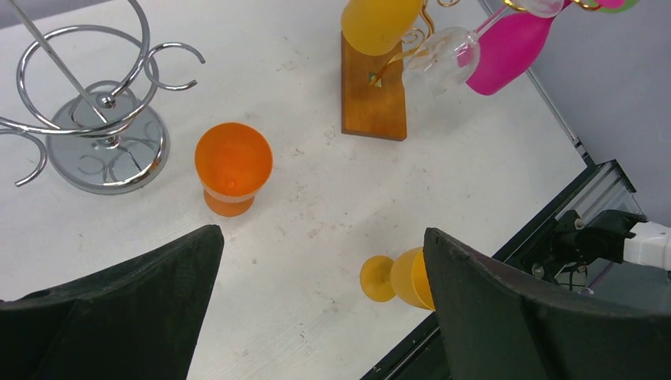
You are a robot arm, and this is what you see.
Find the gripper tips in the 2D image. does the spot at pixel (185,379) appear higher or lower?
lower
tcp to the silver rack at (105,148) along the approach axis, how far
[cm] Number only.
25.7
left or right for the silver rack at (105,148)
left
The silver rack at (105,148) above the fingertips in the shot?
yes
